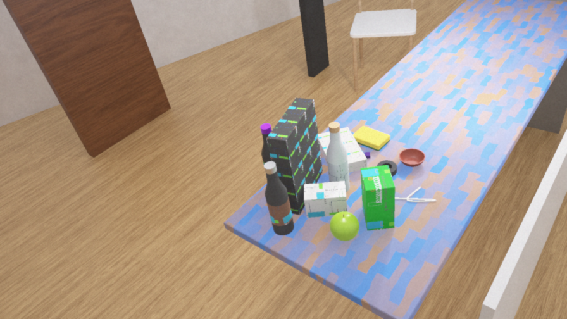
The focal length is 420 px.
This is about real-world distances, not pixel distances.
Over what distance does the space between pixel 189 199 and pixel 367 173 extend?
162.4cm

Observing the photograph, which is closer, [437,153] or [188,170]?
[437,153]

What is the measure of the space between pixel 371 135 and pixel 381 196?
41.2cm

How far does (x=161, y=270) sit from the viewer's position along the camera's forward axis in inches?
82.99

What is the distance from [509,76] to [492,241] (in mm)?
778

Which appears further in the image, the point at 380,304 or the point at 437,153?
the point at 437,153

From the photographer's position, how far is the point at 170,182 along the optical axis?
2652 mm

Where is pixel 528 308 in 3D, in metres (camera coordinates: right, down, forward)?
(0.979, 0.595, 1.672)

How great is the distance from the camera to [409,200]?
1190 millimetres

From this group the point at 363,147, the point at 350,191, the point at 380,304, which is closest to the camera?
the point at 380,304

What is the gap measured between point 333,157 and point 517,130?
2.150 ft

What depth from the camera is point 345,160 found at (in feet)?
3.907

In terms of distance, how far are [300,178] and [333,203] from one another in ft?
0.376

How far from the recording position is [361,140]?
1411 millimetres

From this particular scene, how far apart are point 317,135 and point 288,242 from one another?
32.8cm

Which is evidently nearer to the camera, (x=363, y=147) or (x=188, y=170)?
(x=363, y=147)

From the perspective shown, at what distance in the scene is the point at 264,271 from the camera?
6.592ft

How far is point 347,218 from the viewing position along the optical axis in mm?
1084

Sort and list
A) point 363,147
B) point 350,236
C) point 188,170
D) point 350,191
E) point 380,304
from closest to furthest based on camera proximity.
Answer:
1. point 380,304
2. point 350,236
3. point 350,191
4. point 363,147
5. point 188,170

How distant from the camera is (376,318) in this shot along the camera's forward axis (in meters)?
1.736

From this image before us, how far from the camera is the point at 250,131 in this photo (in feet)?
9.733

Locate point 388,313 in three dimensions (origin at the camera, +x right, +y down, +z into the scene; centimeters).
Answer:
(23.5, 34.6, 93.9)

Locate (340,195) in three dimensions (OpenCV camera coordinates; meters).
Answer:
(0.157, 0.100, 1.147)
